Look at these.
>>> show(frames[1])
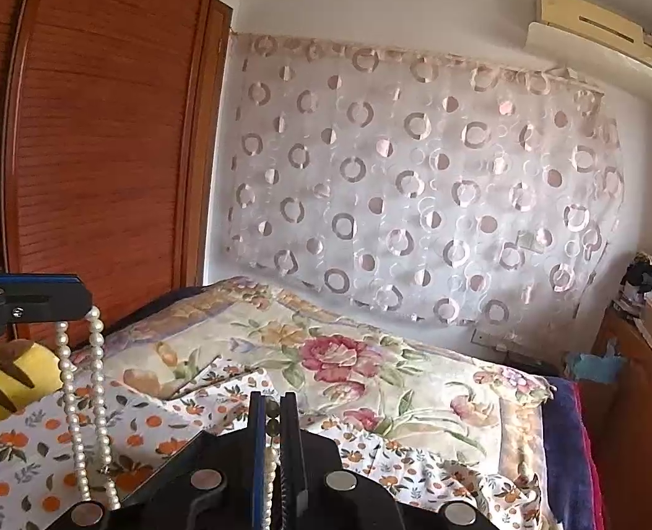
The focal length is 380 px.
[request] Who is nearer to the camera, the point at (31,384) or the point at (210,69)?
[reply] the point at (31,384)
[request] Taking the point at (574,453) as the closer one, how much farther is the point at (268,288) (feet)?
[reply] 2.3 feet
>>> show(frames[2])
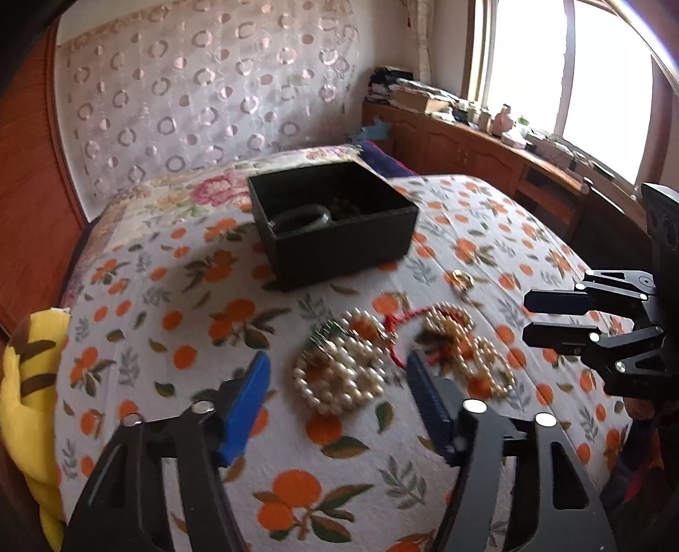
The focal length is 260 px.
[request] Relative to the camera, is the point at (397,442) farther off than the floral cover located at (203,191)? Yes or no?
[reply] no
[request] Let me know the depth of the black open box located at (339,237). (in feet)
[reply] 0.6 feet
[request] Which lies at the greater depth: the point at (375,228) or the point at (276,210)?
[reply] the point at (276,210)
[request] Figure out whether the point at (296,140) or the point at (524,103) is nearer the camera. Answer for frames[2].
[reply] the point at (524,103)
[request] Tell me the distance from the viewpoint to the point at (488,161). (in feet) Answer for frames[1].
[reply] 6.0 feet
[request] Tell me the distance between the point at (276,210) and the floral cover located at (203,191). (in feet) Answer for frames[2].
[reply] 2.9 feet
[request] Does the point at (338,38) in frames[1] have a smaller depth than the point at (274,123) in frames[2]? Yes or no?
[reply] no
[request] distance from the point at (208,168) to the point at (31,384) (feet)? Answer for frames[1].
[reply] 6.4 feet
